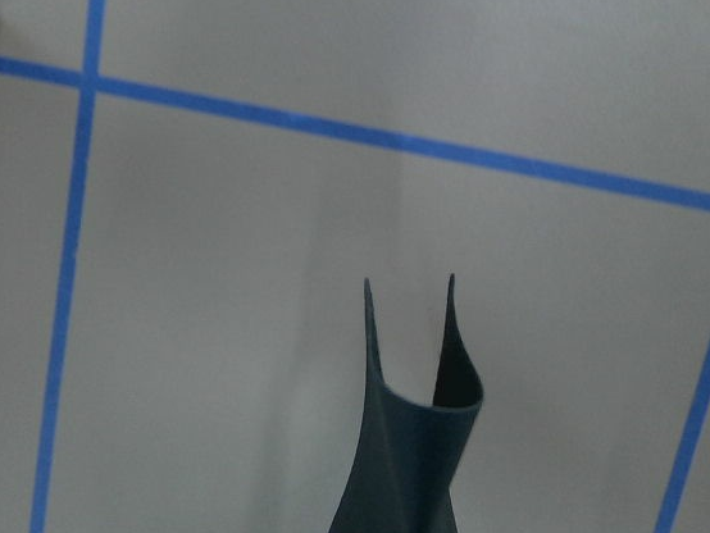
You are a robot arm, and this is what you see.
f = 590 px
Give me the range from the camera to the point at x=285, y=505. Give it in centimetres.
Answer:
38.7 cm
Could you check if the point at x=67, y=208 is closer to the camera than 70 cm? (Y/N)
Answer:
Y
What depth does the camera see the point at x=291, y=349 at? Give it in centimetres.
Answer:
37.0 cm
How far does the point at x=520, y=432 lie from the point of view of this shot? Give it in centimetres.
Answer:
36.5 cm
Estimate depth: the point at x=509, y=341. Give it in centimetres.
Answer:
35.7 cm
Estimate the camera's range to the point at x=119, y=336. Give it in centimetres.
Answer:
37.9 cm
